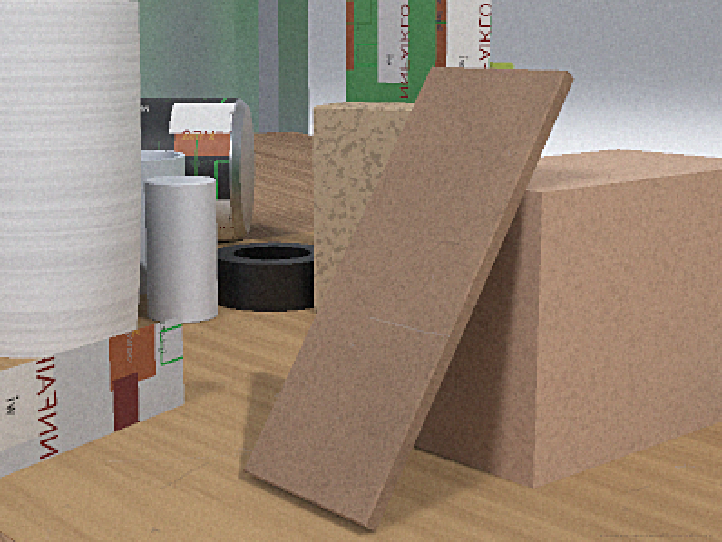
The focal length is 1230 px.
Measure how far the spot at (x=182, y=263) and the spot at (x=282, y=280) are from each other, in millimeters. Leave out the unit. 43
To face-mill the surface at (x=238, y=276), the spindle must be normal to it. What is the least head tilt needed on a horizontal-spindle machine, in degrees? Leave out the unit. 0
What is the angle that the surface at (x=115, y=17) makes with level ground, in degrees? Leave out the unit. 90
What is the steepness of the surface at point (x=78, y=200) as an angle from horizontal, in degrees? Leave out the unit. 89
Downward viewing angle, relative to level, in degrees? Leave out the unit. 11
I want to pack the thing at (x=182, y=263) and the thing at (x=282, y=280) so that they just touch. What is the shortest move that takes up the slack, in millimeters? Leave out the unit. 8
